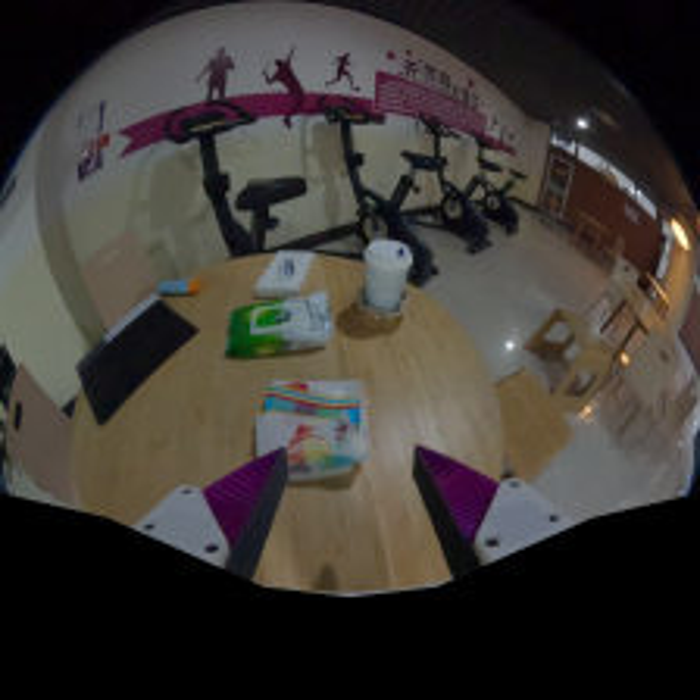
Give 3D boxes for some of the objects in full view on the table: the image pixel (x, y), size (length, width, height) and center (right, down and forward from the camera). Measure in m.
1. green wet wipes pack: [304, 323]; [0.207, 0.108, 0.049]; [-0.139, -0.040, 0.509] m

